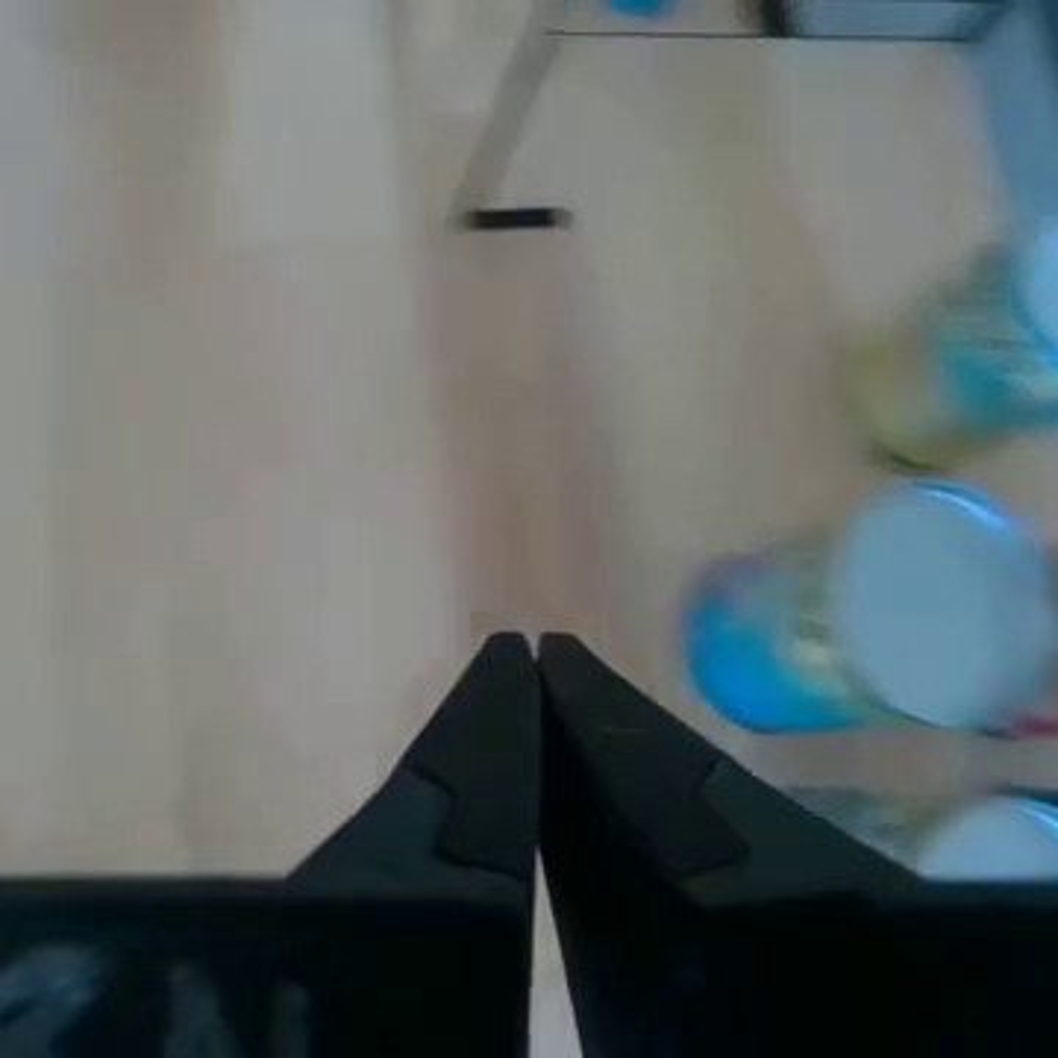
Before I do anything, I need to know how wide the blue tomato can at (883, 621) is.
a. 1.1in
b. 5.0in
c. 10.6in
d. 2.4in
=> d
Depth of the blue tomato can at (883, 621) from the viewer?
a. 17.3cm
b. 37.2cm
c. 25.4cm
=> c
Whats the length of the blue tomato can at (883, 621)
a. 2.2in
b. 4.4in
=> b
